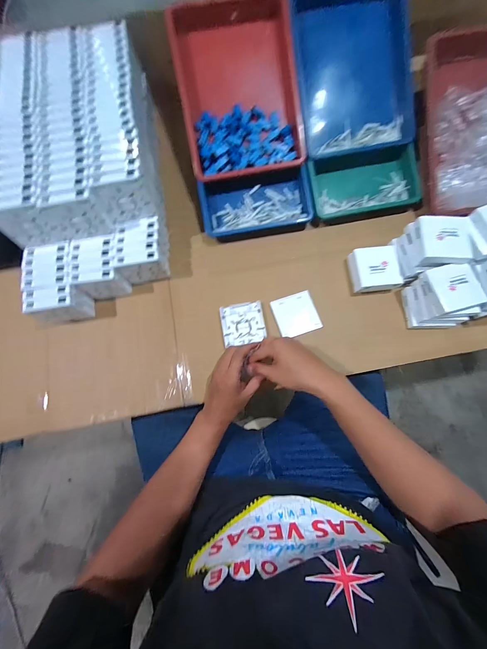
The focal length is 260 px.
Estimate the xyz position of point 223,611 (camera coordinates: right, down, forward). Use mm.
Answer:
(-18, 252, 228)

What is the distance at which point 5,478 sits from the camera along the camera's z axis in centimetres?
114.2

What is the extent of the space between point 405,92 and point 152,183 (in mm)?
573

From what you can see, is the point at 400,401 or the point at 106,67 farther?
the point at 400,401

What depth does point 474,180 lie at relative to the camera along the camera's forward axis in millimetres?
570

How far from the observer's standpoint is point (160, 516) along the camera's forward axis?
14.46 inches

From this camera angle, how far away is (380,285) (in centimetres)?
52.8

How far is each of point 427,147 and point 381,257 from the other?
0.269m

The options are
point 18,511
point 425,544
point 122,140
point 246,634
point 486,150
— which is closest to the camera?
point 246,634

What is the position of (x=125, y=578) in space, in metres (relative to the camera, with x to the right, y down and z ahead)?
(-0.143, 0.308, 0.314)

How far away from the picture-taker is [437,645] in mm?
187

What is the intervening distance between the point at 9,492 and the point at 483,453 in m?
2.116

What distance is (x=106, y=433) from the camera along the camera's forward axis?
1161 mm

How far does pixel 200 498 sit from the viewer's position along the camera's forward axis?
410 millimetres

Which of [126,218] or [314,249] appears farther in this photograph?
[314,249]

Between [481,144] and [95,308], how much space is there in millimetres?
908

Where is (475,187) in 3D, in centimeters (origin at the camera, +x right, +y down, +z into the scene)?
(50.6, -29.9, 56.8)

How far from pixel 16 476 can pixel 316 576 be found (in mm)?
1490

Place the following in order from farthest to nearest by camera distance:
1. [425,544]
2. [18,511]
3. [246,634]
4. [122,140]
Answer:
[18,511], [122,140], [425,544], [246,634]

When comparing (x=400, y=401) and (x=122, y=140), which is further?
(x=400, y=401)

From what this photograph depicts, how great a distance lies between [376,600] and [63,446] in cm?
135.4

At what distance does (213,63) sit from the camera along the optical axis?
53.8 centimetres

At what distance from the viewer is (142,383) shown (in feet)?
1.767
